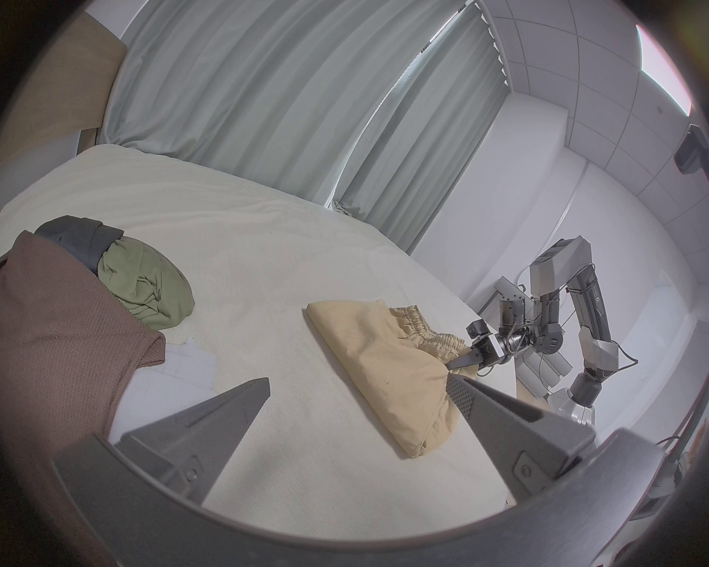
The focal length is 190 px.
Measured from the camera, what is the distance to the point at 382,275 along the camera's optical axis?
0.65 meters

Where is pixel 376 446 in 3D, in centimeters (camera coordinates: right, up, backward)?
(2.4, -18.1, -17.3)

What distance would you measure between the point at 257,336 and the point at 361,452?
0.18m

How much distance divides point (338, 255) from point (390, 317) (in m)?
0.30

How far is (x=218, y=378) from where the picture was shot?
0.497ft

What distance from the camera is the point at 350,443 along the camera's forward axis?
0.540 feet

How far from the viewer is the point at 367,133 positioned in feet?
3.56

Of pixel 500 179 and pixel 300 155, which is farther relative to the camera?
pixel 500 179

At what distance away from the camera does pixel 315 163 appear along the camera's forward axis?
3.545 ft

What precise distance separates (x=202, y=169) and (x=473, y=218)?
2.34 meters

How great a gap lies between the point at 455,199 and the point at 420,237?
2.013ft

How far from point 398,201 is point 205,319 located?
184.7cm

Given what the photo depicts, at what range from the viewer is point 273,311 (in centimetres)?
26.5

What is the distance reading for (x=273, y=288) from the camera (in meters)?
0.30

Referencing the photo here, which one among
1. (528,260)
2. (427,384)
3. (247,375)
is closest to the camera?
(247,375)

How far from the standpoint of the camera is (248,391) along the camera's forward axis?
7.3cm

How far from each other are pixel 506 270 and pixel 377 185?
193.8 centimetres

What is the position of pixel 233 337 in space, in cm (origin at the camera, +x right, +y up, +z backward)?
(-14.1, -6.3, -19.7)

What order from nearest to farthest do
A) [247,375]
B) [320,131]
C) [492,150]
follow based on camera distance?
[247,375] → [320,131] → [492,150]

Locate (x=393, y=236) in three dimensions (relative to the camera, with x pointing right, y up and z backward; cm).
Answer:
(40.9, 49.6, -195.9)

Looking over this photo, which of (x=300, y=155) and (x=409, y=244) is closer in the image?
(x=300, y=155)

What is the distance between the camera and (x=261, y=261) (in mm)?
347

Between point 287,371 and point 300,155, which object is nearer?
point 287,371
